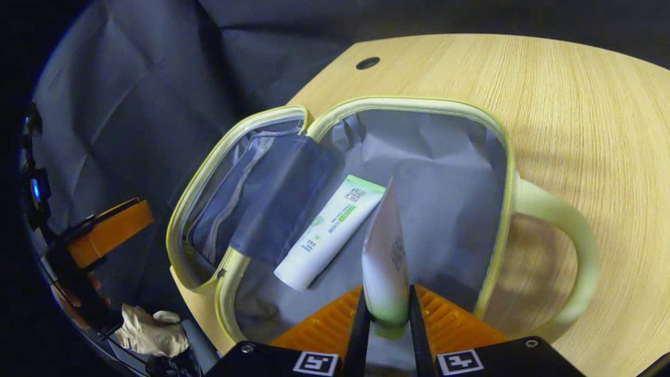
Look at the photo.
**Question:** Depth-wise, the point at column 486, row 44 or the point at column 524, row 153: which comes first?
**Answer:** the point at column 524, row 153

**Question:** Determine whether the point at column 373, row 304 or the packed tube @ column 327, row 232 is closer to the camera.
**Answer:** the point at column 373, row 304

**Question:** camera to the point at column 233, row 273 distance pls
**Answer:** 8.8in

**Question:** does the camera sit more than 4in from the point at column 547, row 100
Answer yes or no.
**Answer:** yes

**Question:** Which one is farther, camera-wise: the point at column 476, row 321 or the point at column 556, row 116?
**Answer:** the point at column 556, row 116

**Question:** What's the camera's distance to the suitcase @ column 428, row 115?
**Answer:** 8.8in

**Question:** Please determine how far apart the suitcase @ column 428, row 115 and the packed tube @ column 327, row 232 are.
**Answer:** 6.6in

**Question:** The point at column 524, row 153 from the point at column 373, row 304, distance?
**Answer:** 9.2in

